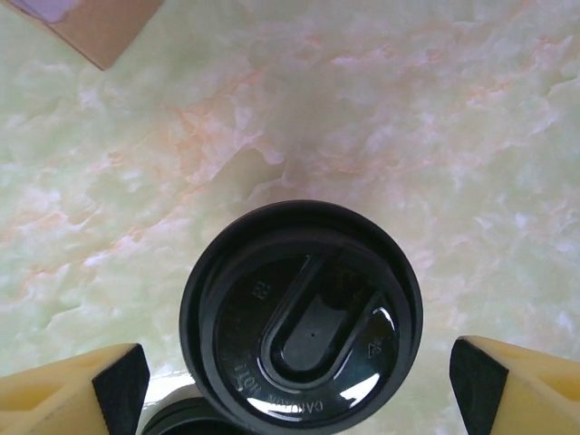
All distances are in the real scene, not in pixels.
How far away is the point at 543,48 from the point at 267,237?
0.822 feet

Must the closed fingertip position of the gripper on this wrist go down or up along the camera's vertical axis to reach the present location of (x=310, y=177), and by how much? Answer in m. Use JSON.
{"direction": "up", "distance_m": 0.063}

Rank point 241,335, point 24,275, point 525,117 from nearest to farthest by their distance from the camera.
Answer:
point 241,335
point 24,275
point 525,117

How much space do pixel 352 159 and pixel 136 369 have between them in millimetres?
184

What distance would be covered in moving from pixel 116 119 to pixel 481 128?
24.2 centimetres

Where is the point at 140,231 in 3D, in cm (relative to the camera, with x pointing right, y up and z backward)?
(-9.8, -0.9, -22.7)

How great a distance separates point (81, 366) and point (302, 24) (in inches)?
8.72

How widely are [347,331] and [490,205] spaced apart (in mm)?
185

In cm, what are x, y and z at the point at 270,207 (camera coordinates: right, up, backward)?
(-0.8, 0.4, -12.7)

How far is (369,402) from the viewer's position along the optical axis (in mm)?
123

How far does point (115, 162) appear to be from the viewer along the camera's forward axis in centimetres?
22.2

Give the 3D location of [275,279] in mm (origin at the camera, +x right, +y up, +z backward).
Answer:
(-5, -20, -114)

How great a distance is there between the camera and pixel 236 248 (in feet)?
0.40

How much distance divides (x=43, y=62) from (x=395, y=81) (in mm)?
221

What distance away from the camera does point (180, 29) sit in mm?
218

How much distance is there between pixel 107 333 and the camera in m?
0.23

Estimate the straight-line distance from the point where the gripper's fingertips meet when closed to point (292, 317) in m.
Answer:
0.02

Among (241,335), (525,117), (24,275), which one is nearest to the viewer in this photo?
(241,335)

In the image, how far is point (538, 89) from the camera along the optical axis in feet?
0.80

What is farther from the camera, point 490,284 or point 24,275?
point 490,284

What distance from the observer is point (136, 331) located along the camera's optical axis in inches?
9.17

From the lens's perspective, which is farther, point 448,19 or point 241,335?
point 448,19

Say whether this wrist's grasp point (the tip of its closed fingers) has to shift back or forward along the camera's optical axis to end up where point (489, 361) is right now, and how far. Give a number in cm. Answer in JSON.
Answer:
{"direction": "back", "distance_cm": 1.7}

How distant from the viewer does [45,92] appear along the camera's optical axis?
214 millimetres

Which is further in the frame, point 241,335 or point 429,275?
point 429,275

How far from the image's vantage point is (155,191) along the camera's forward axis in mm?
226

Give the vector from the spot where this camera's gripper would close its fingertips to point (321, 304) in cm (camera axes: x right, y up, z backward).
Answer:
(0.8, 0.8, -2.2)
